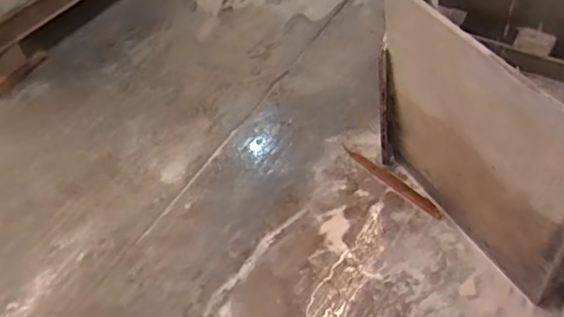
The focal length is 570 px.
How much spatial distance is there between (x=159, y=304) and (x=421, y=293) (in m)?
0.64

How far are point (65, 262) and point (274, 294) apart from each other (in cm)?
53.9

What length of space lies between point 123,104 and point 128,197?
35.2cm

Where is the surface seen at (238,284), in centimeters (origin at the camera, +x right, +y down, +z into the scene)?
(-10.5, 31.1, 140.0)

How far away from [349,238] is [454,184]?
30.4cm

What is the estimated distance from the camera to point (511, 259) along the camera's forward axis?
1.25 metres

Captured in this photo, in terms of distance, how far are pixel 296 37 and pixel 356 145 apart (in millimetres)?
482

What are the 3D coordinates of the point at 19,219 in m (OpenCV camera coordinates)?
(-0.699, 0.166, 1.604)

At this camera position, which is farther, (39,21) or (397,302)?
(39,21)

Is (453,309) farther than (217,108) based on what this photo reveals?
No

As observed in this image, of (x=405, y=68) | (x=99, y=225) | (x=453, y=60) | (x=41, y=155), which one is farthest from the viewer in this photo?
(x=41, y=155)

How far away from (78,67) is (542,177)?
59.14 inches

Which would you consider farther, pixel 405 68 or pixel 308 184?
pixel 308 184

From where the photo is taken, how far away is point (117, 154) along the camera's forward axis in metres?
1.69

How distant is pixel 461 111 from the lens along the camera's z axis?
1.09 m

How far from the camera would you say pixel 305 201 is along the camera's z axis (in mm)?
1542

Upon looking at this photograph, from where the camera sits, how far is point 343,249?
4.656 feet

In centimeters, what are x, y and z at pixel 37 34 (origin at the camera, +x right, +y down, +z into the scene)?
(-76.2, -38.6, 191.1)

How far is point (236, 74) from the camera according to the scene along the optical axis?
1833 mm

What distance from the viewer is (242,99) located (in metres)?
1.77

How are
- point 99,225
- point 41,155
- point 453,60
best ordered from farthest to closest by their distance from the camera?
point 41,155
point 99,225
point 453,60

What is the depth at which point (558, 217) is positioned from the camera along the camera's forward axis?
3.177 feet

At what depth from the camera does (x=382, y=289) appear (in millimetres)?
1343
